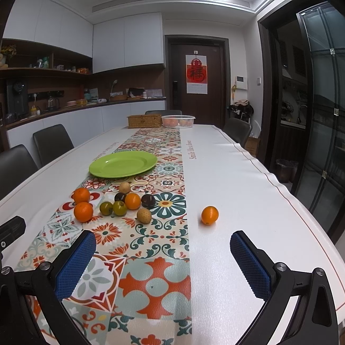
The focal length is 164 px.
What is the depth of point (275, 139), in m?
1.665
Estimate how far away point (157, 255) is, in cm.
22.4
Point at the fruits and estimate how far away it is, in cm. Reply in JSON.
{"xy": [119, 202], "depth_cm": 30.2}
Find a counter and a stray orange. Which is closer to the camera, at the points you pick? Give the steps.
Counter: pixel (241, 186), depth ≈ 39.3 cm
Stray orange: pixel (210, 215), depth ≈ 26.7 cm
Depths: 26.7 < 39.3
Closer to the camera: stray orange
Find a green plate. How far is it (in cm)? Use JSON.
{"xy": [123, 164], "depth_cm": 53.5}
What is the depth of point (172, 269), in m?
0.202
